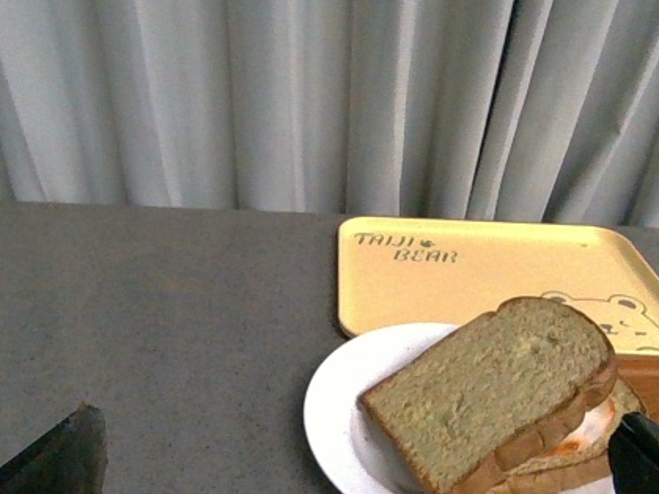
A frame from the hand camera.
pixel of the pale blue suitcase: Pale blue suitcase not visible
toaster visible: NO
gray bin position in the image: No gray bin in this image
